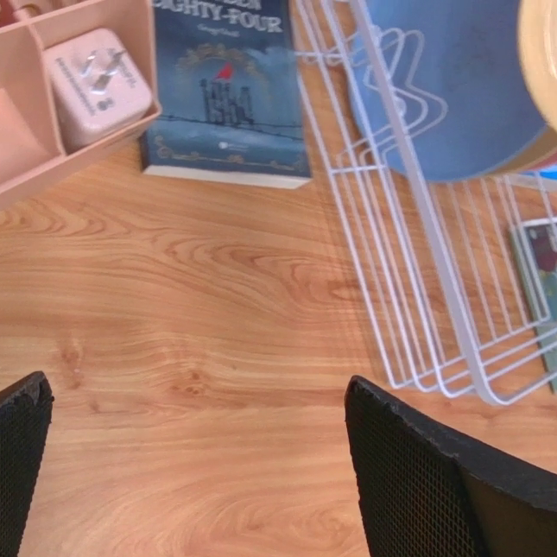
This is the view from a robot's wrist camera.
In image terms, the vertical direction the dish rack seen at (461, 338) must move to reach the light blue plate seen at (469, 66) is up.
Compared with the jaws, the dish rack seen at (461, 338) is further to the right in the image.
The gripper backs away from the light blue plate seen at (469, 66) by moving to the left.
